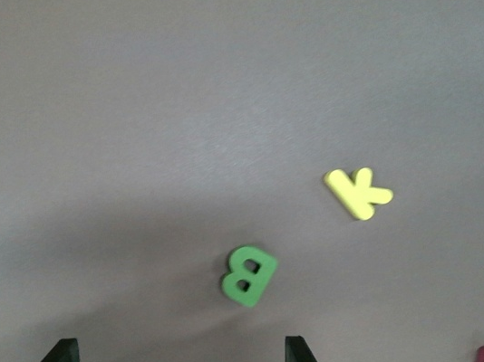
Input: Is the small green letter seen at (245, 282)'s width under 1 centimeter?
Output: Nope.
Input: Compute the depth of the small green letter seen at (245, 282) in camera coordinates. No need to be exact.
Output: 20 centimeters.
